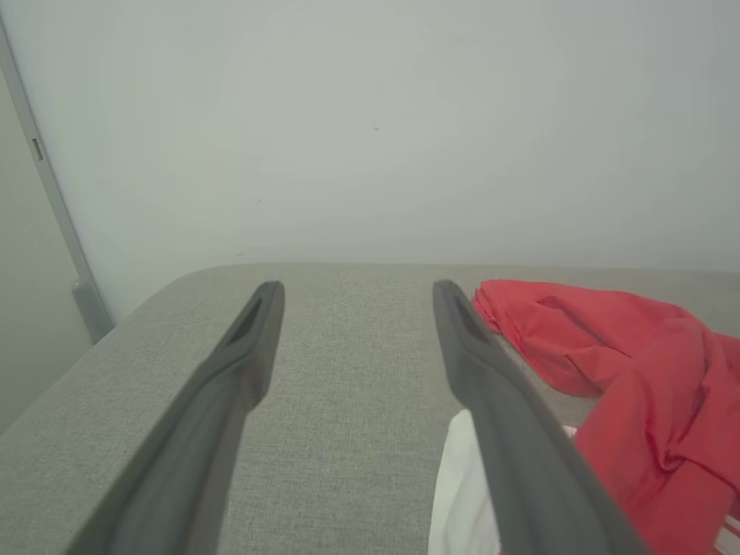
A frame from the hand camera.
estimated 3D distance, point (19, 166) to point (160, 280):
29.5cm
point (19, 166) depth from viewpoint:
60.5cm
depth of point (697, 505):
17.5cm
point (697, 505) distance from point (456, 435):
12.9cm
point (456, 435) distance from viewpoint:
26.0cm
